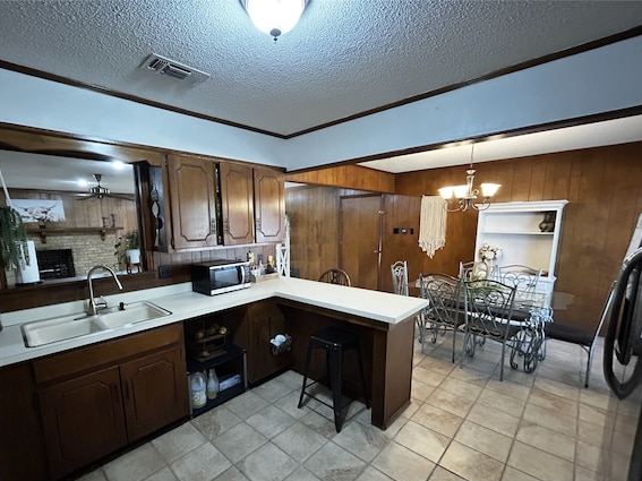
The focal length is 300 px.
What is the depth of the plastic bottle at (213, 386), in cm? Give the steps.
Edges: (213, 368), (212, 400)
Physical size ~ 26.2 cm
Size in the image = sqrt((213 - 212)**2 + (400 - 368)**2) = 32 px
Distance from the camera = focal length * physical size / size in the image = 300 * 26.2 / 32 = 245.6 cm
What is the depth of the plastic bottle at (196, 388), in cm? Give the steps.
Edges: (197, 371), (199, 409)
Physical size ~ 29.6 cm
Size in the image = sqrt((199 - 197)**2 + (409 - 371)**2) = 38 px
Distance from the camera = focal length * physical size / size in the image = 300 * 29.6 / 38 = 233.7 cm
